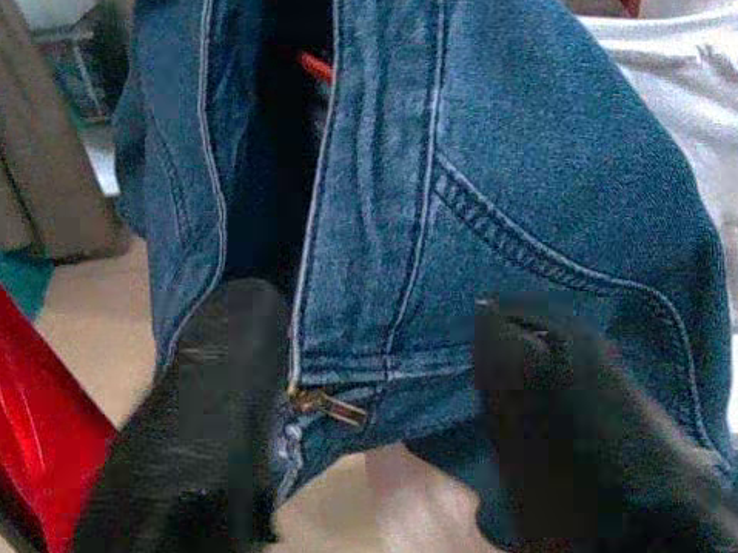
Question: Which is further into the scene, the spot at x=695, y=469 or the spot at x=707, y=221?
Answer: The spot at x=707, y=221.

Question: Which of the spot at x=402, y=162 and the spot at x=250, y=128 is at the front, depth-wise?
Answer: The spot at x=402, y=162.

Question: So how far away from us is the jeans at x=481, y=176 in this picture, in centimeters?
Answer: 17.3 cm.

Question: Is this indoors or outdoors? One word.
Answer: Indoors

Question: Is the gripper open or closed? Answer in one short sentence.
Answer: The gripper is open, with its two dark fingers apart.

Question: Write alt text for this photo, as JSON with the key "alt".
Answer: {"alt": "Two dark gripper fingers in front of a blue denim garment with a brass-coloured zipper pull"}

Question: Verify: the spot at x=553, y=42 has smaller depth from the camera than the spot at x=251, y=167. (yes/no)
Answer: Yes.

